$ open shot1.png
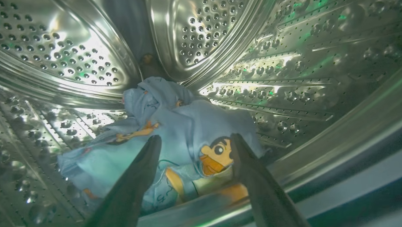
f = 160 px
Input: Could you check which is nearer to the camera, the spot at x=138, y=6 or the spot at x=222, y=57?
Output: the spot at x=138, y=6
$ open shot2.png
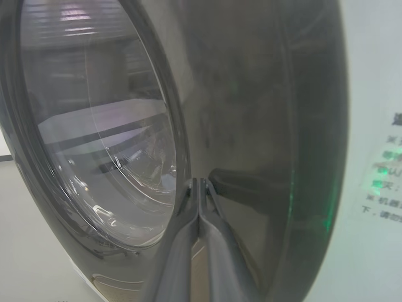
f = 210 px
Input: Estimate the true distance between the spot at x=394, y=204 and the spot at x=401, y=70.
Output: 0.056 m
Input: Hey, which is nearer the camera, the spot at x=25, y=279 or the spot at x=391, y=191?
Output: the spot at x=391, y=191
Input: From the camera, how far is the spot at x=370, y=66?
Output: 0.081 m
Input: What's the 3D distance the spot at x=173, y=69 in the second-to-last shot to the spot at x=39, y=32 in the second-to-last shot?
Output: 0.203 m
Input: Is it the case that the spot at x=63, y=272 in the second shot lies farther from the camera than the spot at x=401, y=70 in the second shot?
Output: yep
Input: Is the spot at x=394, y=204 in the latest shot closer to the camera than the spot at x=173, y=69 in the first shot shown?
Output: yep
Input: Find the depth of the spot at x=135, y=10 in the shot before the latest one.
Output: 0.238 m
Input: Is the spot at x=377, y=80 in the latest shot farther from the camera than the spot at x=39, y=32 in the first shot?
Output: nope
